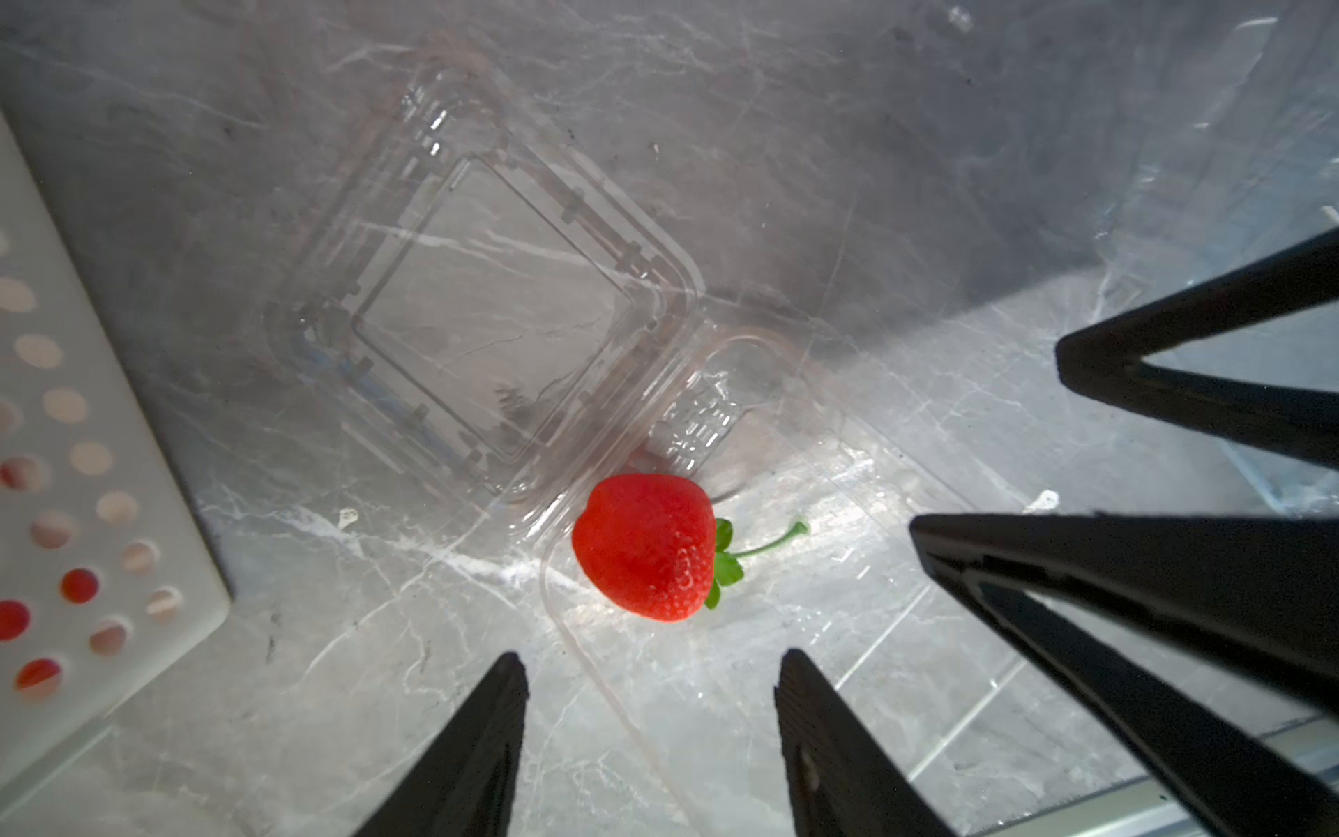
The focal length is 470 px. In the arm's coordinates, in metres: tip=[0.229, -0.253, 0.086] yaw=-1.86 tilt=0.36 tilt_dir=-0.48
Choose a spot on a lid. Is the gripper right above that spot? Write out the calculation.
Lid: pixel (494, 311)
Spot straight below the gripper: (649, 593)
Offset right in the image ≈ -0.048 m
Offset up in the image ≈ 0.073 m
Image right, in the arm's axes = (cos(yaw), sin(yaw)) = (cos(-1.86), sin(-1.86)) = (-0.285, -0.958)
Image up, in the arm's axes = (-sin(yaw), cos(yaw)) = (0.958, -0.285)
Move = offset right · image right + offset up · image up = -0.048 · (-0.285, -0.958) + 0.073 · (0.958, -0.285) = (0.084, 0.025) m
Goal = tip + move = (0.229, -0.253) + (0.084, 0.025) = (0.313, -0.228) m
Length of the move = √(0.084² + 0.025²) = 0.088 m
Lined up (within 0.02 m)? 0.088 ≥ 0.02, so no
